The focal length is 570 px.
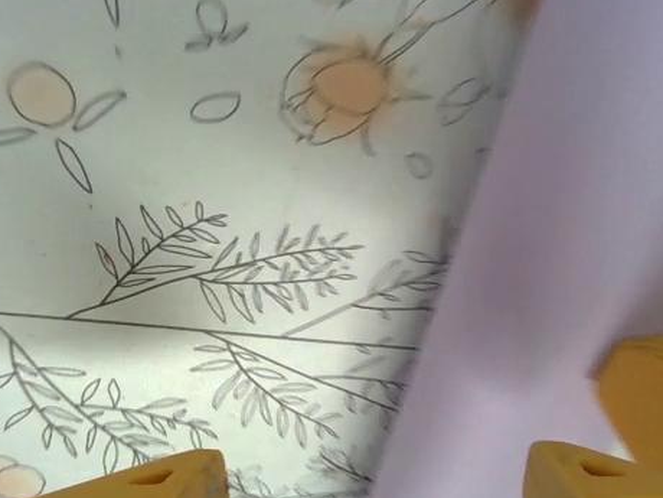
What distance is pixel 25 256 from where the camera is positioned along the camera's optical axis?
0.322 feet

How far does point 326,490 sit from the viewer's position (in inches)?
5.52

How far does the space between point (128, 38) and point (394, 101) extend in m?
0.046

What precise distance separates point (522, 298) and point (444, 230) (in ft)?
0.094

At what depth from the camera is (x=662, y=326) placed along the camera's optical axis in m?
0.151

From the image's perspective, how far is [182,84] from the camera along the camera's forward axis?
94 mm

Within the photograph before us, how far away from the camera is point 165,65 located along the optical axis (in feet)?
0.302

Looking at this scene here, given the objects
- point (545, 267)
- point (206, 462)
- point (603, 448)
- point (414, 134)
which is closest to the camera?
point (206, 462)

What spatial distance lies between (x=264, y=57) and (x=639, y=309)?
11.6cm

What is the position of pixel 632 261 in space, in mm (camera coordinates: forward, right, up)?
(137, 75, -3)

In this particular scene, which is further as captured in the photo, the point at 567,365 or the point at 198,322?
the point at 567,365

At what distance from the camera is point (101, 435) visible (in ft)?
0.382

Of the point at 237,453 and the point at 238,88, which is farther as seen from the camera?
the point at 237,453

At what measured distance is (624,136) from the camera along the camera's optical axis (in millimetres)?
119

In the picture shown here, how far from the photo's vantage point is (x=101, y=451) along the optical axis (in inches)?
4.64

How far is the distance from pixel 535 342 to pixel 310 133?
0.257ft

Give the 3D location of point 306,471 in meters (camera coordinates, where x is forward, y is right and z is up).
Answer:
(0.136, -0.006, -0.054)

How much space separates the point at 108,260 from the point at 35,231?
0.012 meters

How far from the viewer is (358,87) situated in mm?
102

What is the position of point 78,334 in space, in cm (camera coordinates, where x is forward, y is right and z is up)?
(10.6, -4.6, -1.6)

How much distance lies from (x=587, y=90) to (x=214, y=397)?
3.93 inches

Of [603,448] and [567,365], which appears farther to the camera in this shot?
[603,448]

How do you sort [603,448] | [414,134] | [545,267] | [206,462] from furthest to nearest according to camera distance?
1. [603,448]
2. [545,267]
3. [414,134]
4. [206,462]
